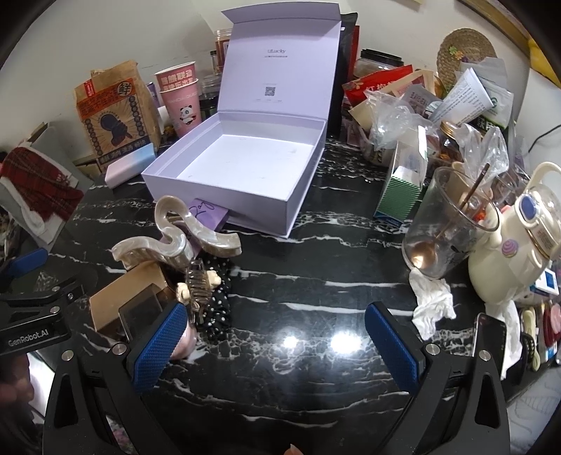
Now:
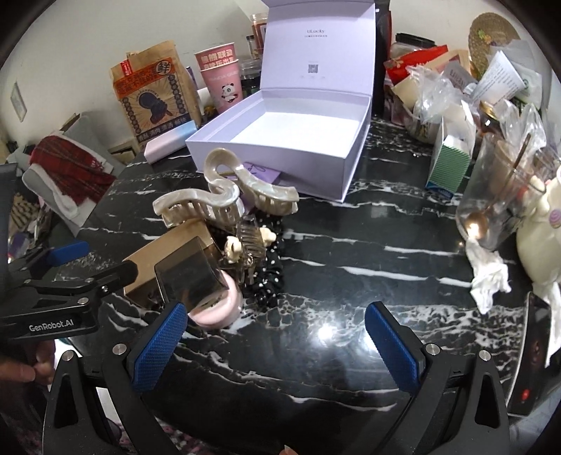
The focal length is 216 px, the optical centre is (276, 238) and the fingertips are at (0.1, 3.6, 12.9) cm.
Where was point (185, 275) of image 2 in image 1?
[146, 314]
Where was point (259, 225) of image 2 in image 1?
[206, 269]
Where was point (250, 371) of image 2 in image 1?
[208, 394]
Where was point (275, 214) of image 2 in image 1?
[221, 256]
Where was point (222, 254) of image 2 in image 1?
[176, 294]
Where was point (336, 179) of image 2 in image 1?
[280, 218]
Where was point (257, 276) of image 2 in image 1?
[206, 316]
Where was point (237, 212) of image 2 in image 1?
[186, 258]
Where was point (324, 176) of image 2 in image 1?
[268, 215]
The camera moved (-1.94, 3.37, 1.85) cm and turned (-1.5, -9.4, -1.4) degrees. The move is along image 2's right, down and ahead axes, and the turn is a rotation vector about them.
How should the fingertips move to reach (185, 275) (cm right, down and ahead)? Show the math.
Same point in image 1: (146, 314)
Lens distortion: too large to triangulate
Depth by eye ≈ 14.5 cm
Right of the camera ≈ -6.5 cm
Down from the camera ≈ 2.7 cm
From the fingertips = (right, down, depth) - fingertips = (-6.5, 2.7, 14.5) - (0.1, 3.6, 12.9) = (-6.6, -0.9, 1.6) cm
Between the fingers? no
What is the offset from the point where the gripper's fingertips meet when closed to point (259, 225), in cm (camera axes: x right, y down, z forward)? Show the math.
Same point in image 1: (206, 269)
Lens distortion: small
Without the rotation = (206, 269) rotated by (1.5, 9.4, 1.4) degrees = (243, 261)
Disparity in y = 261 - 225 = 36 px
Pixels from centre = 261 - 238 = 23 px
Depth = (focal length · move down - pixels from centre · move ahead) / disparity = (216 · 3.37 - 23 · 1.85) / 36 = (727.92 - 42.55) / 36 = 685.37 / 36 = 19.0 cm
Right of the camera = (x - centre x) · depth / focal length = (259 - 276) · 19.0 / 216 = -1.5 cm
Down from the camera = (y - centre y) · depth / focal length = (225 - 238) · 19.0 / 216 = -1.1 cm
From the fingertips = (right, down, depth) - fingertips = (-1.5, -1.1, 19.0) - (0.1, 3.6, 12.9) = (-1.6, -4.7, 6.1) cm
Between the fingers? no
